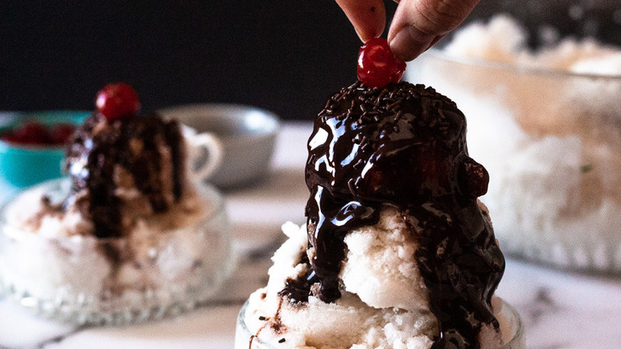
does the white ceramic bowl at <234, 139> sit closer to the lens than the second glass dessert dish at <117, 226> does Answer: Nope.
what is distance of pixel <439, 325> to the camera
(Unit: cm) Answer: Depth: 44 centimeters.
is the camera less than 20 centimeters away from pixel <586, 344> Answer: Nope.
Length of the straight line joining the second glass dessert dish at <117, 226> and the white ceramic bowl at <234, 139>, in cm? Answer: About 17 centimeters, straight-line.
